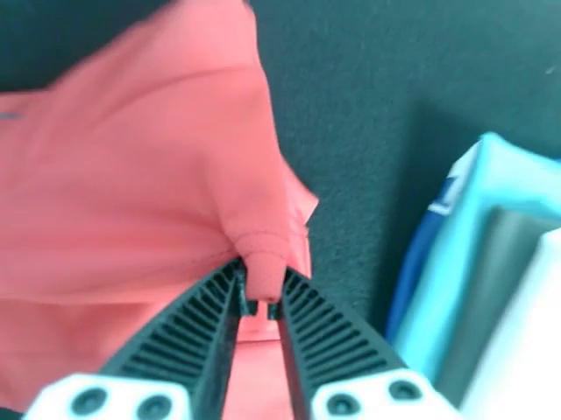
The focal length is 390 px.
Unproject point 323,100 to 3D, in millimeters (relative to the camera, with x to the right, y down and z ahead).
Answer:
(18, -64, 230)

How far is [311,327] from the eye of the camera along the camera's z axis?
98 millimetres

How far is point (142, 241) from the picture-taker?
0.582 feet

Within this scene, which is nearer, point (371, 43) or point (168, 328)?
point (168, 328)

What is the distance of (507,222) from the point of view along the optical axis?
0.186 meters

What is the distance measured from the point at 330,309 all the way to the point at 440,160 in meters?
0.164

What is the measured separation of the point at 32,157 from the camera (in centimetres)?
18.3

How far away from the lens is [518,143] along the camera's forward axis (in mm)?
245

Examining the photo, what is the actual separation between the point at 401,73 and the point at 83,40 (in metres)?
0.179

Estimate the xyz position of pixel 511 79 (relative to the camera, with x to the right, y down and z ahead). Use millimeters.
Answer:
(136, -81, 246)

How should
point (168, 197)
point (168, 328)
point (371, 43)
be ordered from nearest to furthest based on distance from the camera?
1. point (168, 328)
2. point (168, 197)
3. point (371, 43)

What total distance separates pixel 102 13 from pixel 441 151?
0.207 meters

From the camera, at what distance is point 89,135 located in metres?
0.181

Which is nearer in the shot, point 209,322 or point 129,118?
point 209,322

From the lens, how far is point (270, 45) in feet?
0.744

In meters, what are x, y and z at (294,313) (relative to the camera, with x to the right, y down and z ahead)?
(0.000, 0.028, 0.105)

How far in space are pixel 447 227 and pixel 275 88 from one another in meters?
0.120

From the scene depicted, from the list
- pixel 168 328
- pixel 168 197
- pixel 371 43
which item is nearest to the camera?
pixel 168 328

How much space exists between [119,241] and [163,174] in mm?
36

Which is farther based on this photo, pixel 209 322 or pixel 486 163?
pixel 486 163

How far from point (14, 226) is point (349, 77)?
7.38 inches

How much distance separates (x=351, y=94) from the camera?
23.2cm

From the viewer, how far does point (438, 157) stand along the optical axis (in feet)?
0.780
